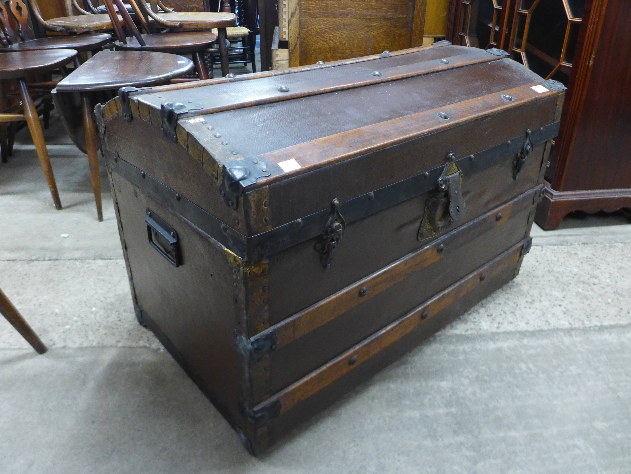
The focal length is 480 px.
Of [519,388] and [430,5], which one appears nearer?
[519,388]

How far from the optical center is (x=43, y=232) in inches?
90.5

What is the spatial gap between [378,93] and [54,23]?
2913 millimetres

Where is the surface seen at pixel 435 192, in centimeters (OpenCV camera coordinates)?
(33, -12, 131)

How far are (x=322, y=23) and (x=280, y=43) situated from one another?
253mm

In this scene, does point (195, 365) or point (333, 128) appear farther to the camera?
point (195, 365)

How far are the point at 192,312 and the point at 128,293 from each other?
712mm

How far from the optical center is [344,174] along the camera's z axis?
3.50 feet

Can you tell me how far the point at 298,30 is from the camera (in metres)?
2.53

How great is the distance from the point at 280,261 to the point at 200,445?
1.96 ft

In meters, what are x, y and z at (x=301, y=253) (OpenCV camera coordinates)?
(-0.03, 0.04, 1.07)

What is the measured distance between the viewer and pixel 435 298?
5.04 ft

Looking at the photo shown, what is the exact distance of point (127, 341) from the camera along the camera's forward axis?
5.36ft

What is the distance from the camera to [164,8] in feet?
14.1

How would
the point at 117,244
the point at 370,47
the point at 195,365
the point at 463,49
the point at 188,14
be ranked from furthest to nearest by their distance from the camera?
the point at 188,14 → the point at 370,47 → the point at 117,244 → the point at 463,49 → the point at 195,365

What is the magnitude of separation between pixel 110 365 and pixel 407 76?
129 centimetres

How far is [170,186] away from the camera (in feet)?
3.74

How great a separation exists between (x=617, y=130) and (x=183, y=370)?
2086 millimetres

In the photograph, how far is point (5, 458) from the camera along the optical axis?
1240 millimetres

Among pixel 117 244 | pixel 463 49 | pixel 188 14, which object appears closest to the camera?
pixel 463 49

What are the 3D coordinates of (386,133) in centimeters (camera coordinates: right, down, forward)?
(17, -25, 115)

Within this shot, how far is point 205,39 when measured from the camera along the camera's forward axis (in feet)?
8.92

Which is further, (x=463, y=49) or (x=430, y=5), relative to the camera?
(x=430, y=5)
